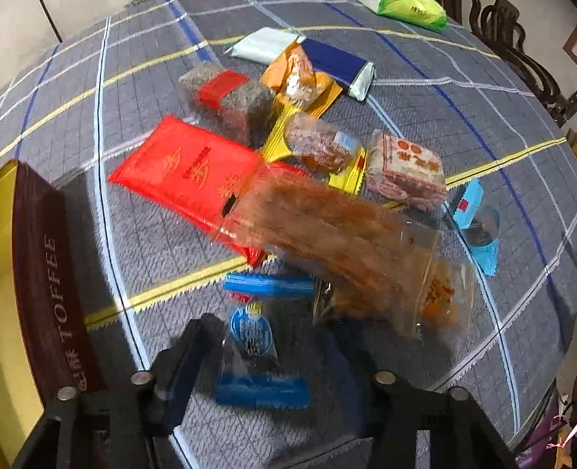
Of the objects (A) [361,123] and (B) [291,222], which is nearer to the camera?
(B) [291,222]

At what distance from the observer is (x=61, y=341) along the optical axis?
3.24 inches

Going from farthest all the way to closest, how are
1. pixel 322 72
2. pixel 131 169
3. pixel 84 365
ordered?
pixel 322 72 > pixel 131 169 > pixel 84 365

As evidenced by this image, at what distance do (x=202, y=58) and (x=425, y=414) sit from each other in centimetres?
28.1

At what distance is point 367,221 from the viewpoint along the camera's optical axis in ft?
0.37

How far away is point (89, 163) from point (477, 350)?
0.29m

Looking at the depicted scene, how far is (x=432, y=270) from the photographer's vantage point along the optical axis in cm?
11.2

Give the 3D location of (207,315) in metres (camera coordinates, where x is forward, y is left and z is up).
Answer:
(0.121, 0.039, -0.039)

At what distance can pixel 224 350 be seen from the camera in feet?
0.36

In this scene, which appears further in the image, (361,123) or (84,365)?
(361,123)

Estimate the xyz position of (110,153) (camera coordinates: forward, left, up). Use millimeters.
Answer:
(151, 123, 61)

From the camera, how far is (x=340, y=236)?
0.11 m

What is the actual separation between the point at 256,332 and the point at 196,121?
14.4 cm

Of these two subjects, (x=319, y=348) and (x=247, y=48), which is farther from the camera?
(x=247, y=48)

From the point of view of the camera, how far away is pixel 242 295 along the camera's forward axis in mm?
126

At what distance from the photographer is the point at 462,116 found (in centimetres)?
20.5

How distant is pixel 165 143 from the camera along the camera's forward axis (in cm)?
14.0

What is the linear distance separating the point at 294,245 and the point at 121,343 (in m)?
0.10

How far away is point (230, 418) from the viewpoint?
103 millimetres

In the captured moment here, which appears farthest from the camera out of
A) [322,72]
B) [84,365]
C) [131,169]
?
[322,72]

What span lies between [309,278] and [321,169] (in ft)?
0.20

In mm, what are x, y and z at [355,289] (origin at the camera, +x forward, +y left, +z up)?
(104, -27, -22)
